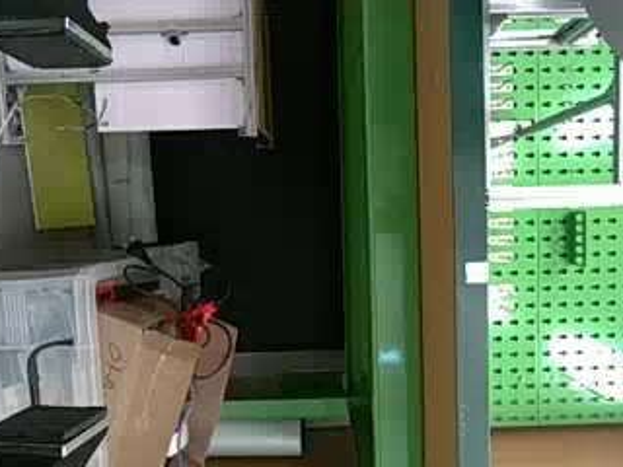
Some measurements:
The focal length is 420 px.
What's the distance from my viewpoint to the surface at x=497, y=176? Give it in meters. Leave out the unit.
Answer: 1.23
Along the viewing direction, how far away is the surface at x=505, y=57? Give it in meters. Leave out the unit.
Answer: 1.21
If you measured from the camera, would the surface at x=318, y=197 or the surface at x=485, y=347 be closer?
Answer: surface at x=485, y=347
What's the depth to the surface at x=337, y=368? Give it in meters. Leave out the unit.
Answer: 1.32
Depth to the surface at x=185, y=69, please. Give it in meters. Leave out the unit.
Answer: 0.89
